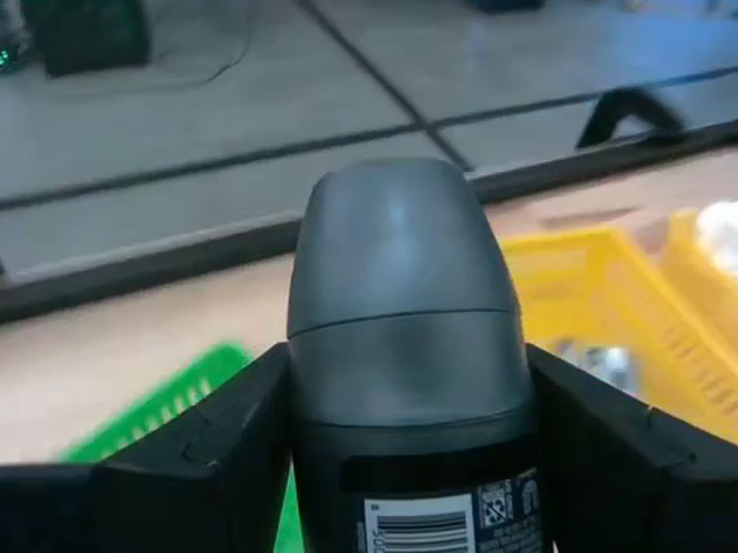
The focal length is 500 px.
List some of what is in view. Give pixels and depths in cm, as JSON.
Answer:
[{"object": "dark grey oval deodorant stick", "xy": [403, 307], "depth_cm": 8.2}]

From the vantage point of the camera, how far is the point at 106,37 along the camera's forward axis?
2337mm

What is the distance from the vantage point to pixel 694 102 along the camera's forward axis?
2.602 meters

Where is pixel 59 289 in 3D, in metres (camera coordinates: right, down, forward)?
(-0.201, 0.009, 0.319)

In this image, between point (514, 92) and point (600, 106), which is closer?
point (600, 106)

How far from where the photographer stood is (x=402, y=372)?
0.079 metres

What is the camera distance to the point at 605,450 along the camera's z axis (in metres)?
0.071

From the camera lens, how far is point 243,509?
2.67 inches

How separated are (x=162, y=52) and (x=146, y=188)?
1.181 m

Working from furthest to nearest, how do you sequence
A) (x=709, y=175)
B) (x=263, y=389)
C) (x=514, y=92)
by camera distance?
1. (x=514, y=92)
2. (x=709, y=175)
3. (x=263, y=389)

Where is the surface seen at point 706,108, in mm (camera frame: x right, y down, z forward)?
(1751, -874, 2568)

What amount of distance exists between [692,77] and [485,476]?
3515 mm

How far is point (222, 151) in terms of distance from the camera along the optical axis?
1.959 metres

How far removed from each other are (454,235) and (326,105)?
233.0 centimetres

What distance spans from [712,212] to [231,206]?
155.2 centimetres

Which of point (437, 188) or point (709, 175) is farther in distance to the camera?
point (709, 175)

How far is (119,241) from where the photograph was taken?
154.3 cm

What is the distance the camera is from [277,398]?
3.26 inches
